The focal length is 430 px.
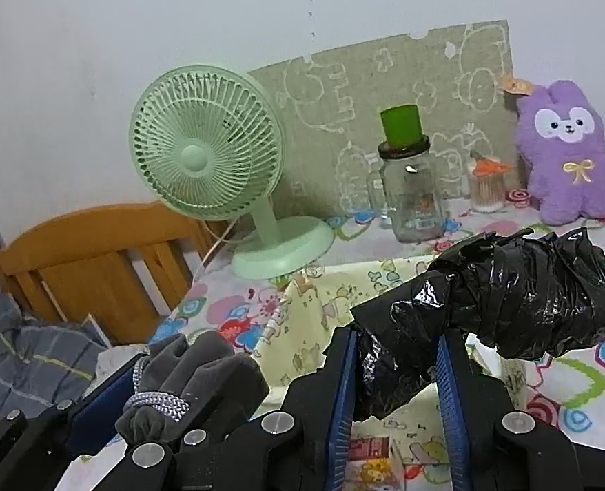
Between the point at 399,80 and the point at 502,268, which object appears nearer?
the point at 502,268

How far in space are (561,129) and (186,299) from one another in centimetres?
60.9

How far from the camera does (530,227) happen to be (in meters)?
0.519

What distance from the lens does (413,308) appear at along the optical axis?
116 mm

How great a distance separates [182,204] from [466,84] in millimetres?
456

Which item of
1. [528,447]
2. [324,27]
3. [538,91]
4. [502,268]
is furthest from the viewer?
[324,27]

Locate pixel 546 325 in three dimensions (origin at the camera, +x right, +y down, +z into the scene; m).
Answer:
(0.067, 0.023, 0.103)

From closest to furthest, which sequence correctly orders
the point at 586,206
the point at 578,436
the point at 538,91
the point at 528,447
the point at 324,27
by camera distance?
the point at 528,447, the point at 578,436, the point at 586,206, the point at 538,91, the point at 324,27

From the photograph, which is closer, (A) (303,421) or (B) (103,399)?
(A) (303,421)

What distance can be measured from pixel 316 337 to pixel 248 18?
52.3 centimetres

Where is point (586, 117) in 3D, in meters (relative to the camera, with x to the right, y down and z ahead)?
(0.392, -0.184, 0.481)

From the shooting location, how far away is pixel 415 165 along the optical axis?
0.536 metres

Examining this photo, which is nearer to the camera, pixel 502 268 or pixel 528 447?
pixel 528 447

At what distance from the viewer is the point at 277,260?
0.634 metres

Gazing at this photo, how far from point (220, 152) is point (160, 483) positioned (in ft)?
1.548

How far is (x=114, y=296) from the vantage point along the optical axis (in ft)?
3.279

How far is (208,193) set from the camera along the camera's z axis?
0.540m

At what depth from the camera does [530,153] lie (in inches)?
20.56

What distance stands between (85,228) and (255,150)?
2.026 feet

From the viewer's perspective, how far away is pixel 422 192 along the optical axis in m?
0.552

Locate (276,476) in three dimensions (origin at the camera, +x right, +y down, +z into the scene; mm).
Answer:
(-7, 43, 71)

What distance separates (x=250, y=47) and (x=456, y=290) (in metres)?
0.651

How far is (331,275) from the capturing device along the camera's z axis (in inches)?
15.49
